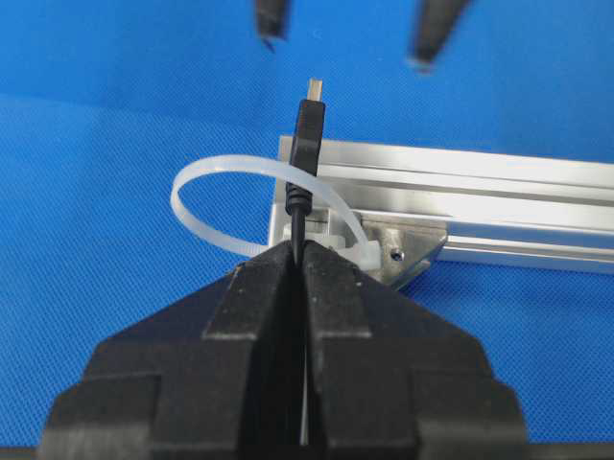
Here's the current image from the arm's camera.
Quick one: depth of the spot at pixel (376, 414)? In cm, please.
The camera is 7.1 centimetres from the spot at pixel (376, 414).
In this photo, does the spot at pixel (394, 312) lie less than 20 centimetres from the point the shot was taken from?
yes
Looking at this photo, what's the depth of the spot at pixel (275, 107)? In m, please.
About 0.265 metres.
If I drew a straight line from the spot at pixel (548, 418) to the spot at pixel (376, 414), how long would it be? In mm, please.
About 153 millimetres.
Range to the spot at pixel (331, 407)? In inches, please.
It's about 2.8 inches away.
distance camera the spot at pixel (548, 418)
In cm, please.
I'd say 20.1 centimetres.
